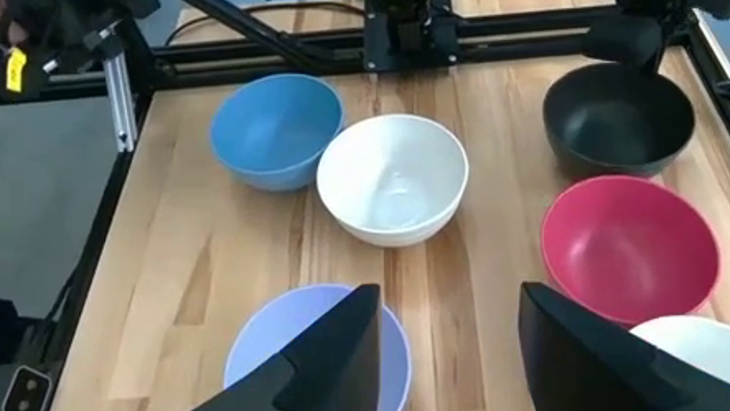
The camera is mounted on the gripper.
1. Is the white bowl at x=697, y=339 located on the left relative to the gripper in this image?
No.
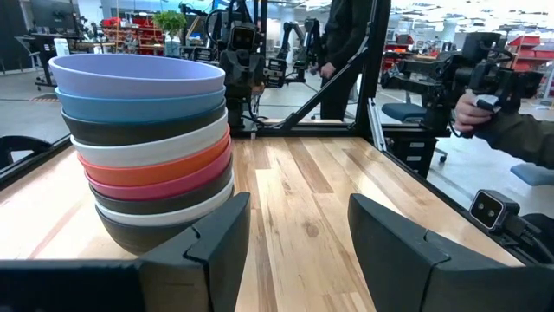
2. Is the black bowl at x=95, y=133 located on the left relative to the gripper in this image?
Yes.
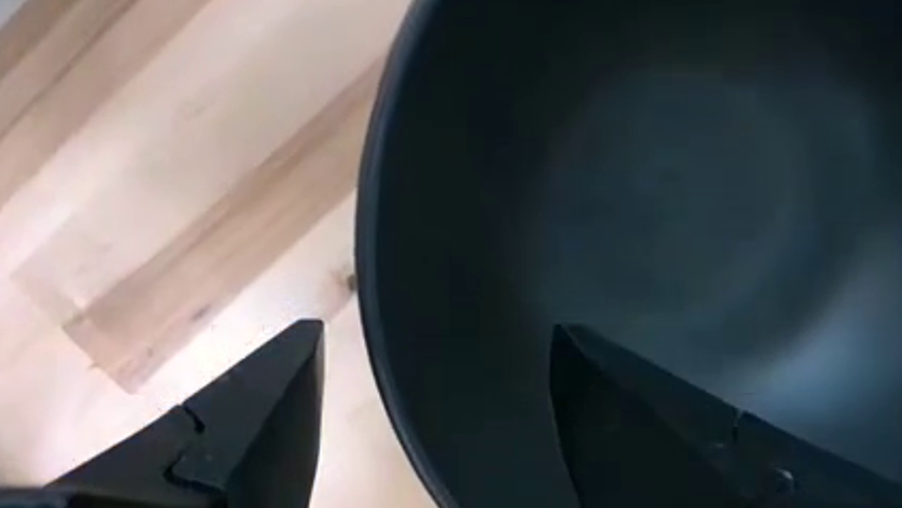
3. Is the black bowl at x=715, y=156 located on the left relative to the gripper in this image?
No.
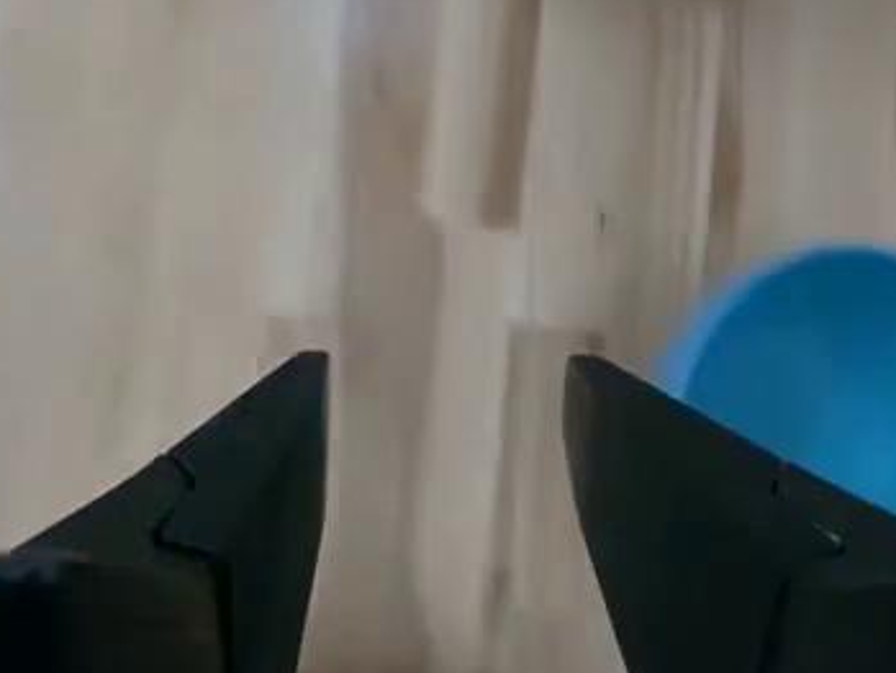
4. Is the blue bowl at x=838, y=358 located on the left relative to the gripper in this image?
No.
